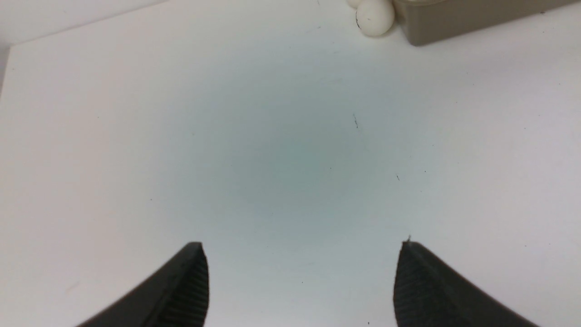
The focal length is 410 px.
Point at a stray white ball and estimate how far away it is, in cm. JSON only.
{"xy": [376, 23], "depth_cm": 41.5}
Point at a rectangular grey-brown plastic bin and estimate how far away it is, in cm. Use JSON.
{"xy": [434, 19], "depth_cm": 37.3}
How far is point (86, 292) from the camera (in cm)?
35.3
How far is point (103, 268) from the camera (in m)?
0.361
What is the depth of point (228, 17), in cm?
49.2
